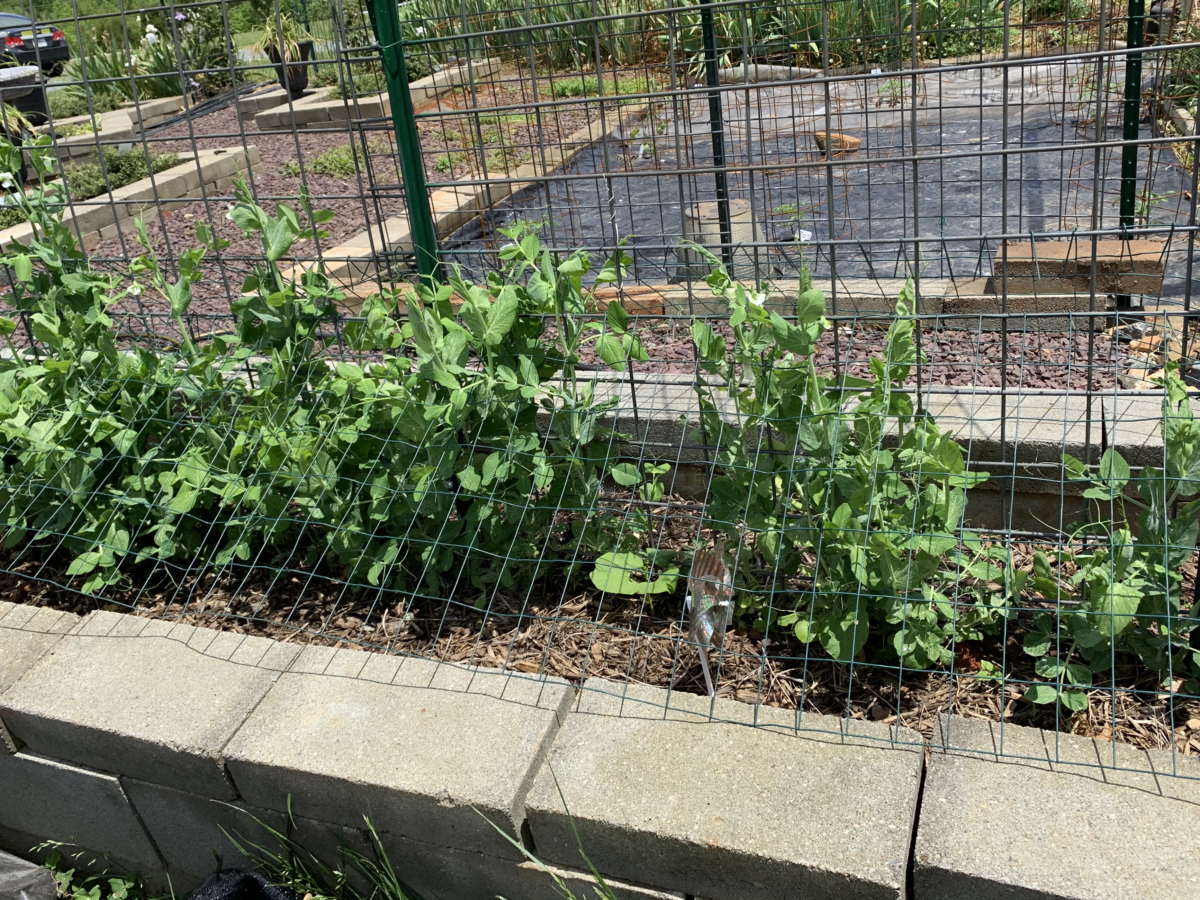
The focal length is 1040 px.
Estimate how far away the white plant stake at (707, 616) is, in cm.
210.5
